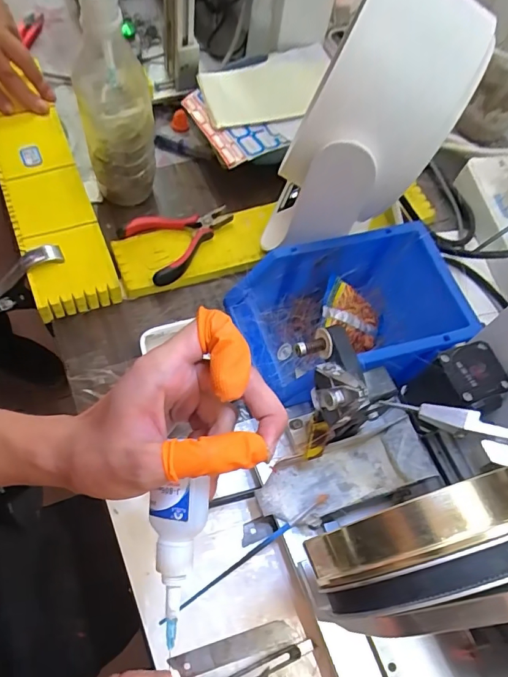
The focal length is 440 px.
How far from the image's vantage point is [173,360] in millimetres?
214

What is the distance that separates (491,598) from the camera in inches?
6.03

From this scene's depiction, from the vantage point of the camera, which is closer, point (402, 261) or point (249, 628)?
point (249, 628)

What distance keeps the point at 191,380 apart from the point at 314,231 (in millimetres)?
232

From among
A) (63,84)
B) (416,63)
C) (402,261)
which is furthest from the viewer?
(63,84)

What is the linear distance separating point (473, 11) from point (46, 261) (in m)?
0.366

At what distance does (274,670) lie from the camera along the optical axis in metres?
0.276

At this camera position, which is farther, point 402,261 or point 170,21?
point 170,21

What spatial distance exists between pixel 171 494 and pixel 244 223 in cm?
35.1

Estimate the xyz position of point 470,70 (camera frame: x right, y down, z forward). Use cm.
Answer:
(13.6, -16.0, 35.9)

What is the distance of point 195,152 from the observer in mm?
582

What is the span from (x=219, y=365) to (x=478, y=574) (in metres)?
0.138

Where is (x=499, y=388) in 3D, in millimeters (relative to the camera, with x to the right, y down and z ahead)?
(164, 41, 317)

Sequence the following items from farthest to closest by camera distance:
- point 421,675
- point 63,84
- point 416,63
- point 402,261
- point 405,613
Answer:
point 63,84 > point 402,261 > point 416,63 > point 421,675 > point 405,613

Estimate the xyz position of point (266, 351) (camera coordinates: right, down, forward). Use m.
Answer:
(0.008, 0.019, 0.380)

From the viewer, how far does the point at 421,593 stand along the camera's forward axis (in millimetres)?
159

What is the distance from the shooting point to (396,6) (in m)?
0.349

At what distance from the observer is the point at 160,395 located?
0.212 meters

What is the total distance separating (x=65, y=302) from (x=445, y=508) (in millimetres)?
364

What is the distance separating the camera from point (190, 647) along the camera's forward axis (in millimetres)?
278

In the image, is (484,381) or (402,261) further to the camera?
(402,261)

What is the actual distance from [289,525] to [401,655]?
0.121m

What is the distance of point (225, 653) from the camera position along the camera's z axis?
11.02 inches
